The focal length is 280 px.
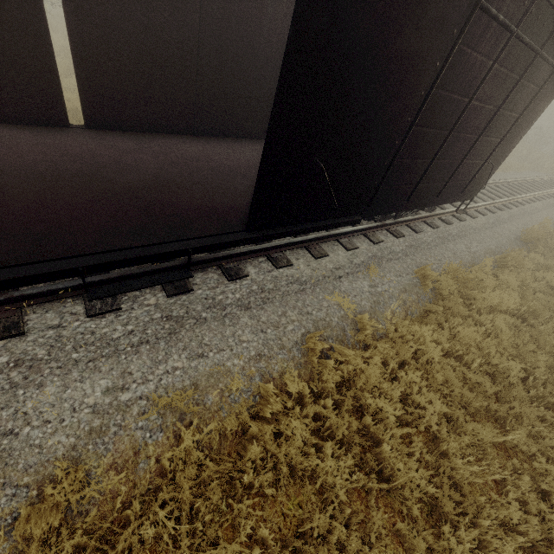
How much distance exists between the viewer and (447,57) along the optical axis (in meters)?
3.65

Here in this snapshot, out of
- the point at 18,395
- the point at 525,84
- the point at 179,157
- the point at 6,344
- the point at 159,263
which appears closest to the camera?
the point at 18,395

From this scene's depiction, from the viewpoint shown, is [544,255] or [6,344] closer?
[6,344]

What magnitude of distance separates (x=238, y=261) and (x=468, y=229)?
8.91 metres

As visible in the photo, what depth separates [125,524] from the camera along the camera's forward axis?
9.39 feet

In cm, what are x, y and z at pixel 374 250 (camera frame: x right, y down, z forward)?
(243, -66, 691)

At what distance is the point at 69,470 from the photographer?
2.64 m

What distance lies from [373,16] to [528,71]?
4519mm

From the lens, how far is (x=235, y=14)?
15.9 feet

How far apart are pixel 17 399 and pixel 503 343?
311 inches

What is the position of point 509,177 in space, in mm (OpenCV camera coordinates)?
(15824, -6807, 18859)

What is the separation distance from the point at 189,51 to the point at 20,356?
534cm

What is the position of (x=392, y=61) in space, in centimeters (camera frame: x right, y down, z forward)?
(133, -249, 319)

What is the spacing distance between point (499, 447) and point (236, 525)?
445 cm

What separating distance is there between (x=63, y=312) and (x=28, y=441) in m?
1.49

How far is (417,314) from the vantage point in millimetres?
6277

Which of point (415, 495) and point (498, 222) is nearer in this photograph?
point (415, 495)

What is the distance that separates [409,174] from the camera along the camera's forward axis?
5215mm

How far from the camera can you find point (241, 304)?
4645mm

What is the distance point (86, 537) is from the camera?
249 cm

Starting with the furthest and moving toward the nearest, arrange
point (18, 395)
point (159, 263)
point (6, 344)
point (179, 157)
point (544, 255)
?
point (544, 255) > point (179, 157) > point (159, 263) > point (6, 344) > point (18, 395)

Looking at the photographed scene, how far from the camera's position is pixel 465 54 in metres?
3.83

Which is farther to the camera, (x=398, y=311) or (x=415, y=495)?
(x=398, y=311)
